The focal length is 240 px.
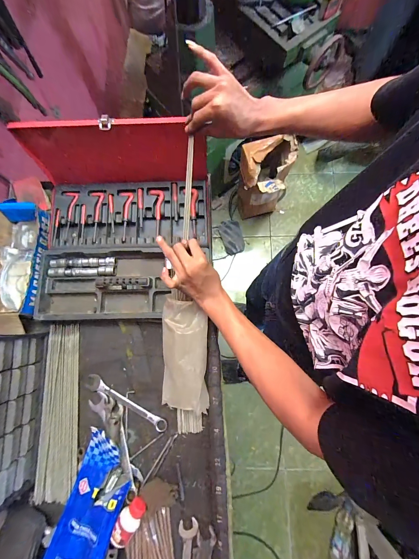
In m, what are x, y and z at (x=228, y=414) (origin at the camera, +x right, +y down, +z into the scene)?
(0.096, 0.685, 1.203)

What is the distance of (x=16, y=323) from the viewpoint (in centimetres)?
48.6

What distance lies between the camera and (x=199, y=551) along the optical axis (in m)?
0.445

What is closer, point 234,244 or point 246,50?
point 246,50

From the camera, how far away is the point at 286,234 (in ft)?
4.410

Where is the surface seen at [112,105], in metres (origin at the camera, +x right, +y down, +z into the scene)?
(-0.463, -0.828, 1.116)

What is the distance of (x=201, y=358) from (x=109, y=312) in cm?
24.1

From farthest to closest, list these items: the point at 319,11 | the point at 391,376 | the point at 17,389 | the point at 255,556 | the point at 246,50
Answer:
the point at 255,556
the point at 246,50
the point at 319,11
the point at 17,389
the point at 391,376

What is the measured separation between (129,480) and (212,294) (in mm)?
392

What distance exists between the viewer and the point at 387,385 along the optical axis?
0.612ft

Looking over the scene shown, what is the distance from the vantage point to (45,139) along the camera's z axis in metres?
0.469

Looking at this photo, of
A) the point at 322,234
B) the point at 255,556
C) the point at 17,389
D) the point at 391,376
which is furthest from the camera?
the point at 255,556

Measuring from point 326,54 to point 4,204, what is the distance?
1.026m

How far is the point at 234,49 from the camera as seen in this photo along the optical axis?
0.844 m

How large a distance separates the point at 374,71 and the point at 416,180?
2.057 m

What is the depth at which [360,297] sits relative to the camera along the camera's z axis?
0.244 m

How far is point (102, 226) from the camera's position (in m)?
0.568

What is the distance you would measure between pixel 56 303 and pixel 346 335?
57.6 centimetres

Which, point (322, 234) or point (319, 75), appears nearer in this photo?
point (322, 234)

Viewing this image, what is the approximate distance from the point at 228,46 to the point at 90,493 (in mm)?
1324

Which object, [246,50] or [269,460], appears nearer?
[246,50]

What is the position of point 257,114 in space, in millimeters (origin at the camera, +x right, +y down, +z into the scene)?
(76, -265, 379)

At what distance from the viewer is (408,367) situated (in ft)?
0.568
